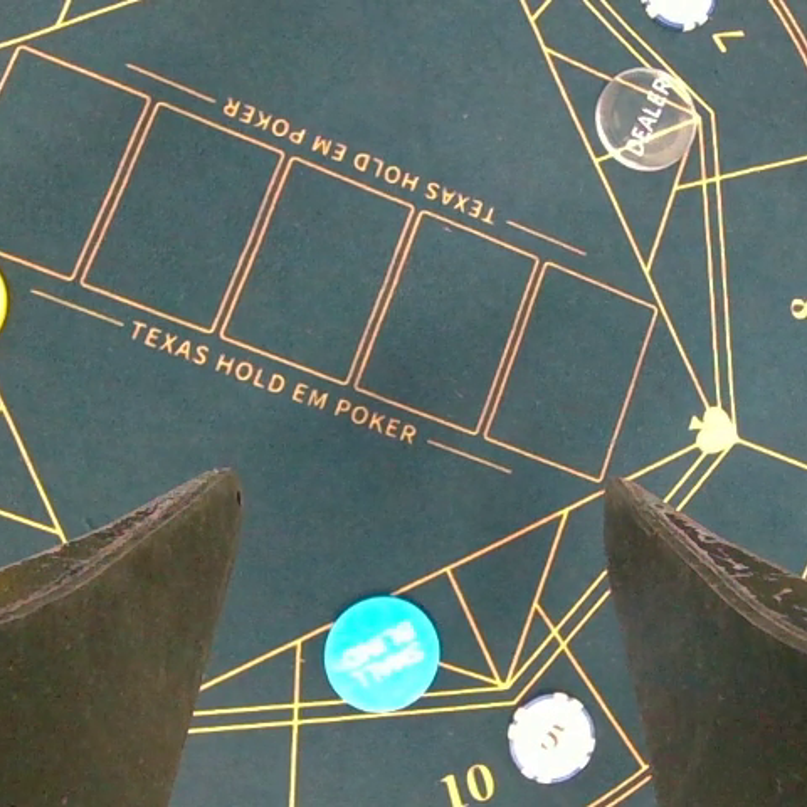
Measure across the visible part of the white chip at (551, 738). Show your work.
Actual size ≈ 3.9 cm
Endpoints: (510, 743), (594, 733)
Size in pixels = √((594 − 510)² + (743 − 733)²) = 85 px
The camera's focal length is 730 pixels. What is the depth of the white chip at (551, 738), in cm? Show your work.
Depth = focal length × actual size / size in pixels = 730 × 3.9 / 85 = 33.5 cm
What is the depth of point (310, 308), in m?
0.33
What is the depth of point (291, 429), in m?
0.32
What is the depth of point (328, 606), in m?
0.32
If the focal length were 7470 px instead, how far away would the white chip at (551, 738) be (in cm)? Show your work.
Depth = focal length × actual size / size in pixels = 7470 × 3.9 / 85 = 342.7 cm
